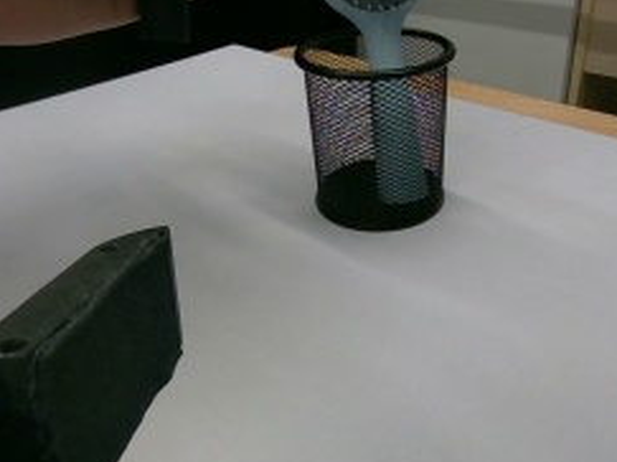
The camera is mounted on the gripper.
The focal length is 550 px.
Input: Which is closer: the spot at pixel (31,224), the spot at pixel (410,168)?
Output: spot at pixel (410,168)
Input: Range to the spot at pixel (318,409)? [centimetres]
Output: 22.4
Input: From where this photo was taken, how far away is the spot at pixel (57,219)? [centimetres]
Output: 37.5
Input: Seen from the camera, which is farther off, the spot at pixel (135,382) or the spot at pixel (463,151)?
Output: spot at pixel (463,151)
Input: Please report the distance between the lens and the spot at pixel (577,222). [centimetres]
Output: 31.3
